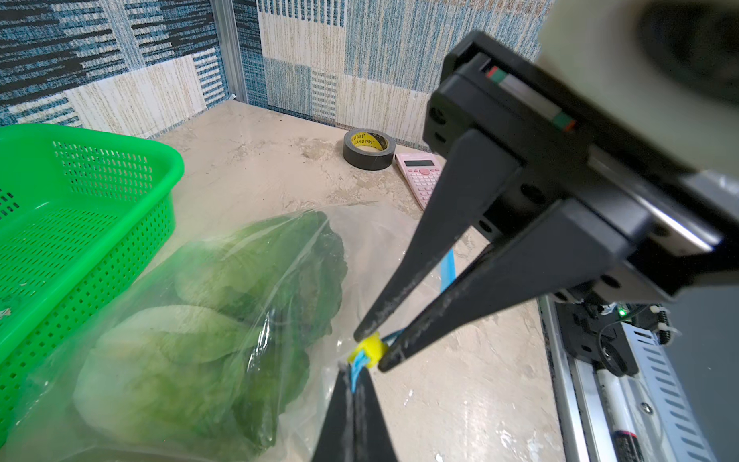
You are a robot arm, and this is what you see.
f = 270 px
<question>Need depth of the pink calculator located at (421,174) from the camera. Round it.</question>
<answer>Its depth is about 52 centimetres.</answer>
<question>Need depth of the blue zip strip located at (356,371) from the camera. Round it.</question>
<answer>Its depth is about 9 centimetres.</answer>
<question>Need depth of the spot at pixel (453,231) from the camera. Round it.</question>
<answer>Its depth is about 10 centimetres.</answer>
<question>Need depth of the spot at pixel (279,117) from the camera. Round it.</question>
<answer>Its depth is about 63 centimetres.</answer>
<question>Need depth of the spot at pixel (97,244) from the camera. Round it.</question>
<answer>Its depth is about 21 centimetres.</answer>
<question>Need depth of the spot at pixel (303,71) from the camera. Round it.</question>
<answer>Its depth is about 62 centimetres.</answer>
